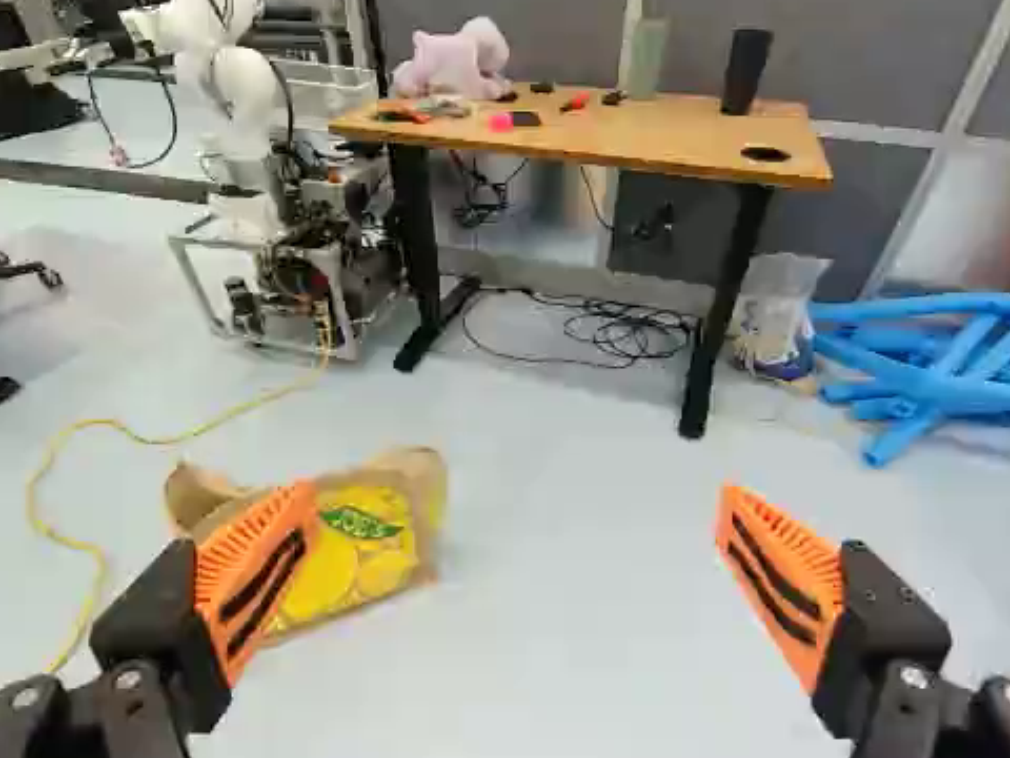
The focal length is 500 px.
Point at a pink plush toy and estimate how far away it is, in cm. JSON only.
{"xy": [466, 62], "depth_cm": 119.7}
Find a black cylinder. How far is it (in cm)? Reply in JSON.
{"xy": [752, 43], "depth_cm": 110.0}
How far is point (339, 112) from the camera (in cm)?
134.2
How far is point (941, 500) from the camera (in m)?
1.196
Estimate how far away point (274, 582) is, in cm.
14.9
